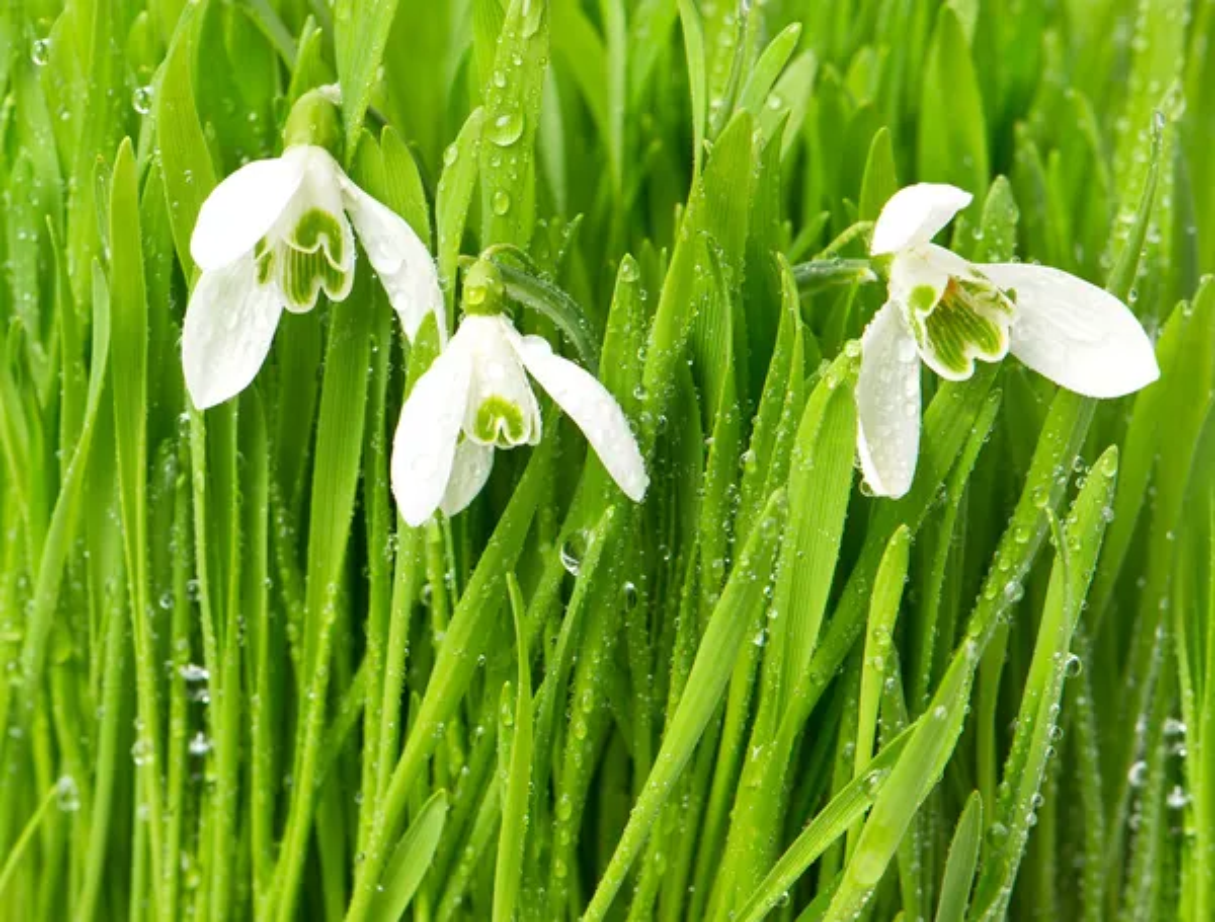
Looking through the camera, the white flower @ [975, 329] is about twenty-one centimetres away.
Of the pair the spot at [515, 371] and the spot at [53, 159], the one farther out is the spot at [53, 159].
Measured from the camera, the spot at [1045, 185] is twenty-six centimetres away.
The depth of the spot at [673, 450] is twenty-two centimetres.
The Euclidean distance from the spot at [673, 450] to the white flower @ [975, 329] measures four centimetres.
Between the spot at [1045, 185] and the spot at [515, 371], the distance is ten centimetres.
